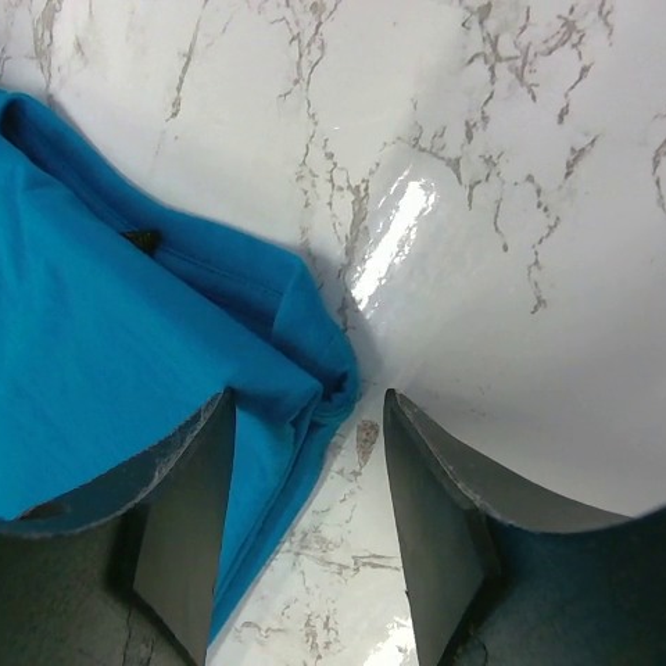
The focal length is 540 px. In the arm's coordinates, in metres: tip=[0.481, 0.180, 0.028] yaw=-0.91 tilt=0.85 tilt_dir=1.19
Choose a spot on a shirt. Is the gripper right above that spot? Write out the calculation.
Shirt: at (27, 347)
Where the gripper would land: (312, 407)
Offset right in the image ≈ -0.123 m
Offset up in the image ≈ 0.007 m
Image right, in the arm's axes = (cos(yaw), sin(yaw)) = (cos(-0.91), sin(-0.91)) = (0.614, -0.790)
Image up, in the arm's axes = (-sin(yaw), cos(yaw)) = (0.790, 0.614)
Move = offset right × image right + offset up × image up = -0.123 × (0.614, -0.790) + 0.007 × (0.790, 0.614) = (-0.070, 0.101) m
Target = tip + move = (0.481, 0.180) + (-0.070, 0.101) = (0.411, 0.281) m
Distance to move = √((-0.070)² + 0.101²) = 0.123 m
Lined up (within 0.02 m)? 0.123 ≥ 0.02, so no
